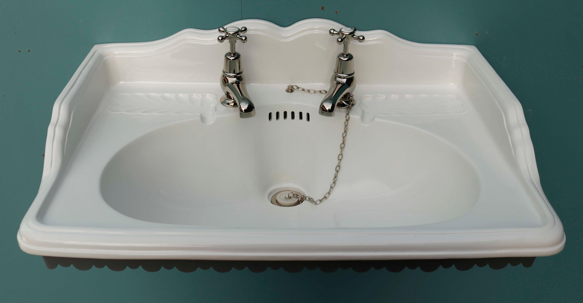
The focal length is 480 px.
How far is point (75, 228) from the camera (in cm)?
41.4
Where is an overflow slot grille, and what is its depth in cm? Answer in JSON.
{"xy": [289, 116], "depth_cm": 61.2}
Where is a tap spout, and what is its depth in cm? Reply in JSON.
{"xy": [237, 94], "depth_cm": 57.3}
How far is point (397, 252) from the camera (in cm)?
40.9
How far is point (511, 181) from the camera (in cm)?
48.3
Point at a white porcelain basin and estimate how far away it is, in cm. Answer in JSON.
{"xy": [234, 166], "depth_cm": 60.1}
